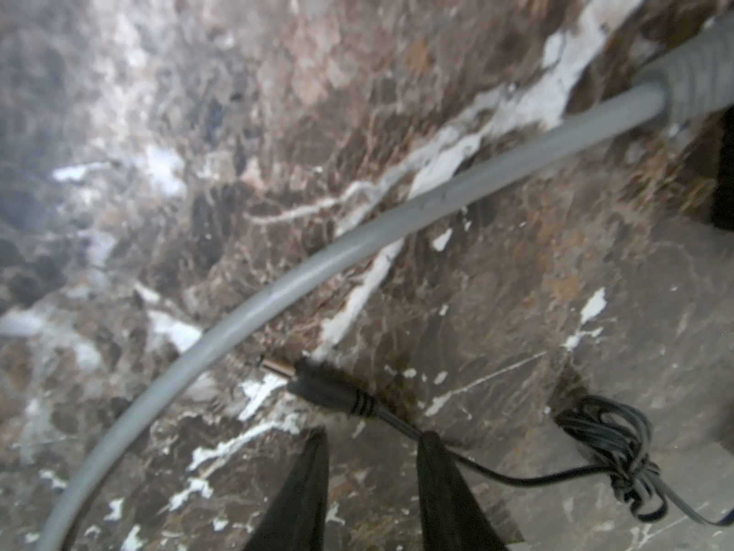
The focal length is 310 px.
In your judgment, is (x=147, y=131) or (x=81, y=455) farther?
(x=81, y=455)

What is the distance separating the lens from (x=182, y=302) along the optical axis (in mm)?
70

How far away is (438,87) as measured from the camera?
61 mm

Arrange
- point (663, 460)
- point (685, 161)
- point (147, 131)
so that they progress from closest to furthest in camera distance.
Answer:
1. point (147, 131)
2. point (685, 161)
3. point (663, 460)

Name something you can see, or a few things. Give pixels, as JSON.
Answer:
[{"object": "grey cable", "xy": [363, 239]}]

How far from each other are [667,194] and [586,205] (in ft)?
0.083

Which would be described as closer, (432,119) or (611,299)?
(432,119)

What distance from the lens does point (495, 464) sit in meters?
0.118

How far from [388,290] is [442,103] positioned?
4.1 cm

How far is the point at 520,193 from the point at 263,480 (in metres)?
0.107

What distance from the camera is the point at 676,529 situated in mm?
185

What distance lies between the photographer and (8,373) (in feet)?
0.227

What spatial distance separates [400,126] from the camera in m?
0.063

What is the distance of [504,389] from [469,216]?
0.060 meters

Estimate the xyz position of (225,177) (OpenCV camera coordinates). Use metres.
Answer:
(-0.027, -0.018, 0.061)

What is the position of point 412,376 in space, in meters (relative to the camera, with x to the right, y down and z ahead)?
(0.014, 0.028, 0.092)

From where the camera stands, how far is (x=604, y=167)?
7.5 centimetres

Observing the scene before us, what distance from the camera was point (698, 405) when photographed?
0.426 feet
